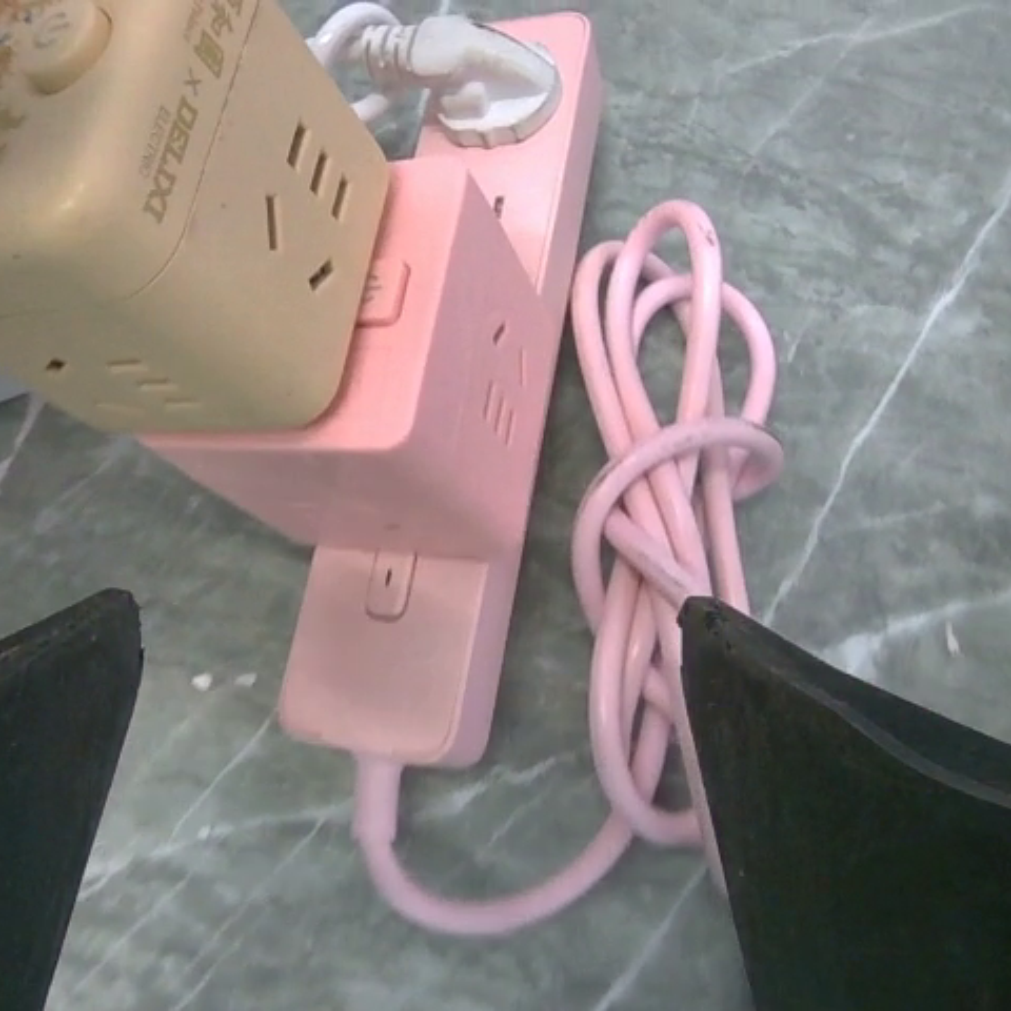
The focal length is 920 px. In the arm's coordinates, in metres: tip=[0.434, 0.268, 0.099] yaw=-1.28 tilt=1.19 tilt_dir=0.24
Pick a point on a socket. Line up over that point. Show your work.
Socket: pixel (112, 199)
Where the gripper would land: (387, 661)
Offset right in the picture ≈ -0.039 m
Offset up in the picture ≈ 0.039 m
Picture right, in the arm's axes = (cos(yaw), sin(yaw)) = (cos(-1.28), sin(-1.28)) = (0.287, -0.958)
Picture up, in the arm's axes = (-sin(yaw), cos(yaw)) = (0.958, 0.287)
Move = offset right × picture right + offset up × picture up = -0.039 × (0.287, -0.958) + 0.039 × (0.958, 0.287) = (0.026, 0.049) m
New position = tip + move = (0.434, 0.268) + (0.026, 0.049) = (0.460, 0.317) m
Distance to move = √(0.026² + 0.049²) = 0.055 m
Lined up before moving (within 0.02 m)? 0.055 ≥ 0.02, so no
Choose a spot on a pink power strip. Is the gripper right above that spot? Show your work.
Pink power strip: pixel (390, 485)
Where the gripper would land: (387, 661)
Offset right in the picture ≈ -0.003 m
Offset up in the picture ≈ 0.026 m
Picture right, in the arm's axes = (cos(yaw), sin(yaw)) = (cos(-1.28), sin(-1.28)) = (0.287, -0.958)
Picture up, in the arm's axes = (-sin(yaw), cos(yaw)) = (0.958, 0.287)
Move = offset right × picture right + offset up × picture up = -0.003 × (0.287, -0.958) + 0.026 × (0.958, 0.287) = (0.024, 0.010) m
New position = tip + move = (0.434, 0.268) + (0.024, 0.010) = (0.458, 0.278) m
Distance to move = √(0.024² + 0.010²) = 0.026 m
Lined up (within 0.02 m)? 0.026 ≥ 0.02, so no
